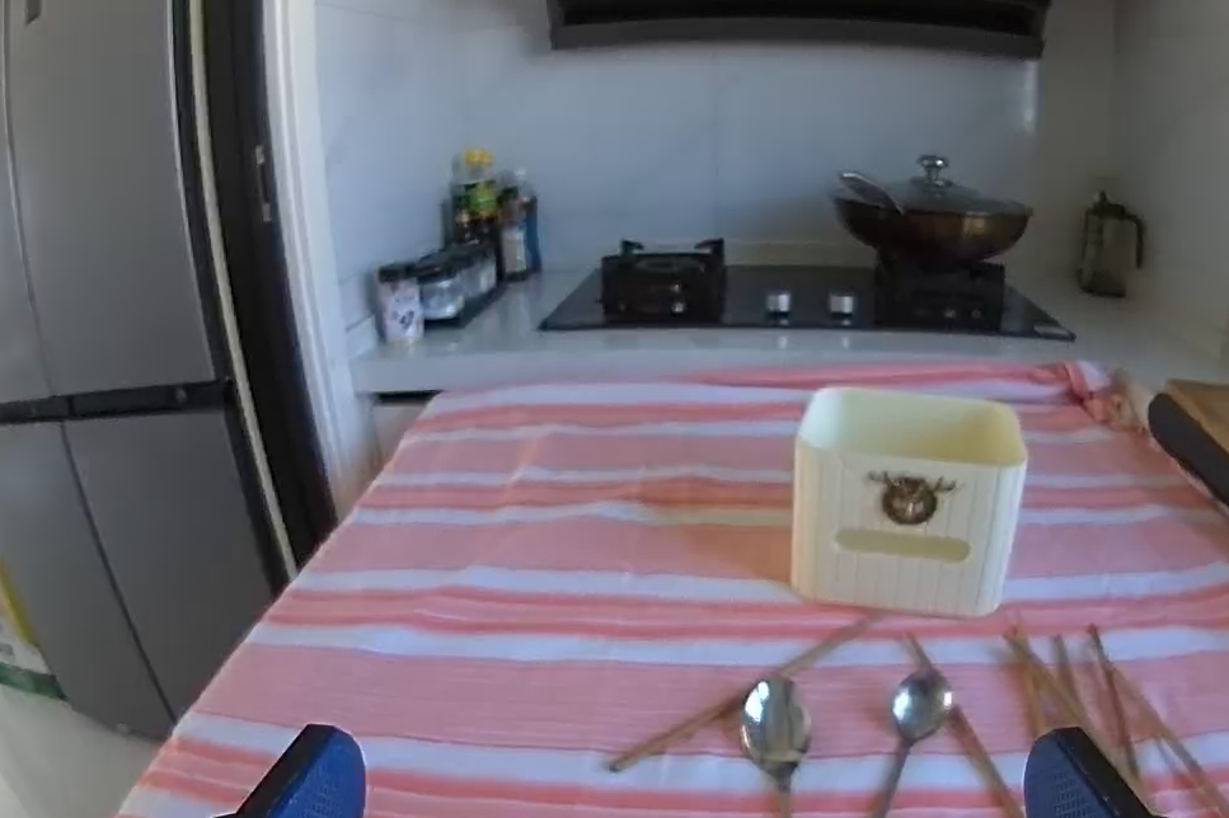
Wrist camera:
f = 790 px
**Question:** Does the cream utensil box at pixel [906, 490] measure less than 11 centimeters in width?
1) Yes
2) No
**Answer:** 2)

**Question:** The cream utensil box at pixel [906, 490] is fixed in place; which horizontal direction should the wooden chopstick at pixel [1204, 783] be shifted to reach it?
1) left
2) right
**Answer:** 1)

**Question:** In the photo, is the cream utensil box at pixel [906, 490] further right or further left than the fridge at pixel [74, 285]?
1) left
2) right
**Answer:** 2)

